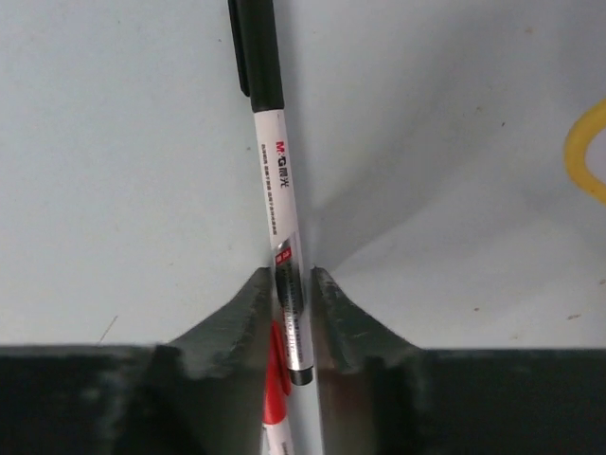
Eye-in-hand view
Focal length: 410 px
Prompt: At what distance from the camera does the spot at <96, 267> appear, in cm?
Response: 14.4

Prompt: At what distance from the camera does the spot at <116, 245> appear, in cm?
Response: 14.4

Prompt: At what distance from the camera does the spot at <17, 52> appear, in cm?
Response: 12.9

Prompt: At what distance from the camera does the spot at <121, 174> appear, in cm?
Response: 14.0

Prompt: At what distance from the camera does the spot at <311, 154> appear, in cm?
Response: 14.5

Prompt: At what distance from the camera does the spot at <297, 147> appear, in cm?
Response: 14.4

